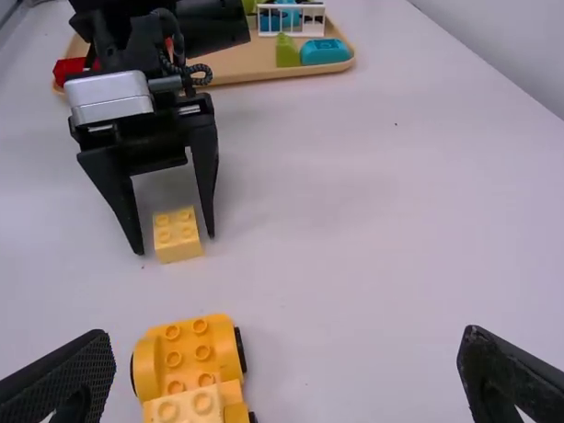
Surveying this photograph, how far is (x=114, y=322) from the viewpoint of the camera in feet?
0.78

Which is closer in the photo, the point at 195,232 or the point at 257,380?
the point at 257,380

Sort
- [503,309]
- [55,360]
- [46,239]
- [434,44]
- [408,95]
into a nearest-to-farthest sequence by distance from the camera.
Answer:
[55,360]
[503,309]
[46,239]
[408,95]
[434,44]

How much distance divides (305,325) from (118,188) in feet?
0.51

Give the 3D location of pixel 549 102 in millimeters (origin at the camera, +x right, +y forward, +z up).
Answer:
(320, 429, 130)

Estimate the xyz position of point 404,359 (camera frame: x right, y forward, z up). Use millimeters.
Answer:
(75, 219, -91)

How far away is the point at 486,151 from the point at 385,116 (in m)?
0.11

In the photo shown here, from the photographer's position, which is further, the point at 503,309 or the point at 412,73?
the point at 412,73

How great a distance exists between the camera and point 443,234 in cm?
28.5

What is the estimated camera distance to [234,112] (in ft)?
1.33

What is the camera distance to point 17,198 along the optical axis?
12.50 inches

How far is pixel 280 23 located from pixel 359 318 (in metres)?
0.46

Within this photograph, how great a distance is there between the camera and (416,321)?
23.6 centimetres

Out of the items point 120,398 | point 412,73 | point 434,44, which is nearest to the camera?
point 120,398

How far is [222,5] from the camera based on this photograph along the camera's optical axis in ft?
0.91

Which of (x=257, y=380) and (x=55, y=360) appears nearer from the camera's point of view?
(x=55, y=360)

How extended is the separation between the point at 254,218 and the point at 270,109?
164 millimetres

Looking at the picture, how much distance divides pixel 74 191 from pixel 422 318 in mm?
305

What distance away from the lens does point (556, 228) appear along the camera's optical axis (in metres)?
0.29

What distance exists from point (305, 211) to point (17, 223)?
24.1 centimetres

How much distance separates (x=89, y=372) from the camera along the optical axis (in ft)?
0.27

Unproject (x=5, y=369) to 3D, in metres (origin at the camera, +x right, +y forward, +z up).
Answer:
(-0.169, 0.217, -0.096)

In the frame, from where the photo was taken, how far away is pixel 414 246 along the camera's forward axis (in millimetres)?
277
